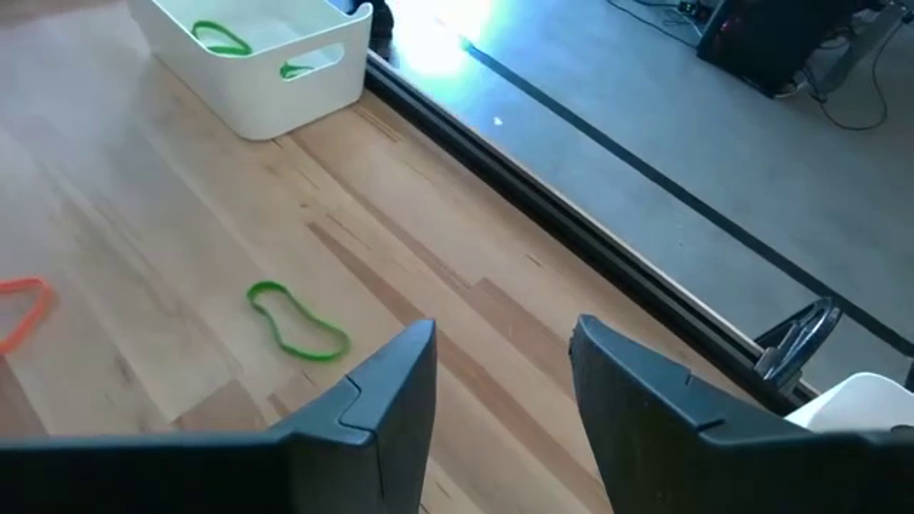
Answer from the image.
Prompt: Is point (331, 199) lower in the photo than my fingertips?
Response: No.

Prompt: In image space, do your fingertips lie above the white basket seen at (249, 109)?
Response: No.

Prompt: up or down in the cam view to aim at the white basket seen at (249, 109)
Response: up

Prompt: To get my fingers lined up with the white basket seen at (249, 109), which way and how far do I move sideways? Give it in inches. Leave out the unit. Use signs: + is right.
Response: -6.9

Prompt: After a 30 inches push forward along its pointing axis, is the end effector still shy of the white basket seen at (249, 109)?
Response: No.

